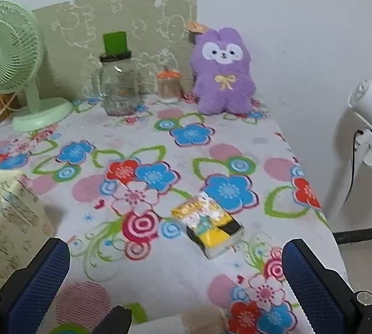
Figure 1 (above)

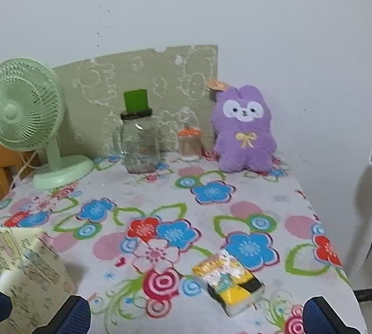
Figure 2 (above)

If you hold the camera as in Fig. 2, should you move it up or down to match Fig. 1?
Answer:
down
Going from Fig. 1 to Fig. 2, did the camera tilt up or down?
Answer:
up
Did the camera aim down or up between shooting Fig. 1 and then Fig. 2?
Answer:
up
